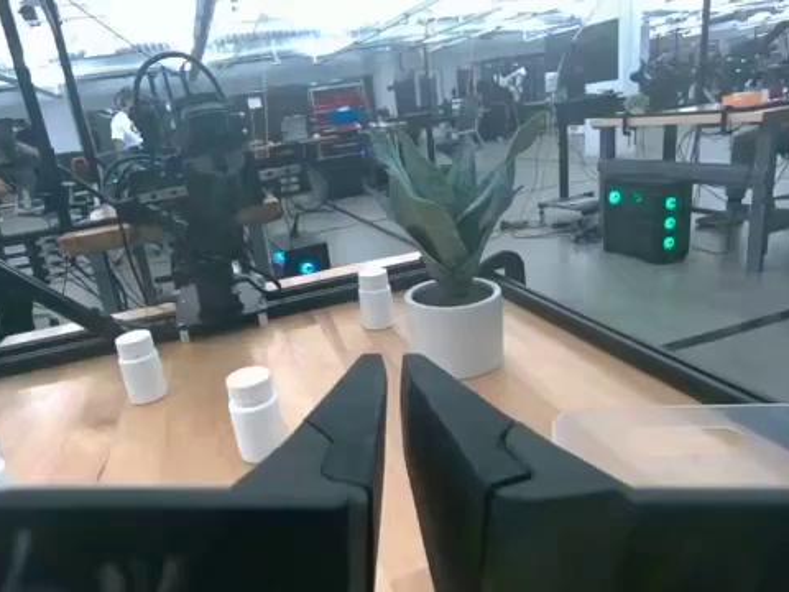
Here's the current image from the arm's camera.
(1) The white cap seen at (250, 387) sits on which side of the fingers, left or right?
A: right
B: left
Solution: B
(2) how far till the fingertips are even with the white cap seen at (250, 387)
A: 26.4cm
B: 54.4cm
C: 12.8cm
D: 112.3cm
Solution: A
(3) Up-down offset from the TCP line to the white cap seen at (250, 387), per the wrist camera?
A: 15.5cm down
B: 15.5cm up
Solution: A
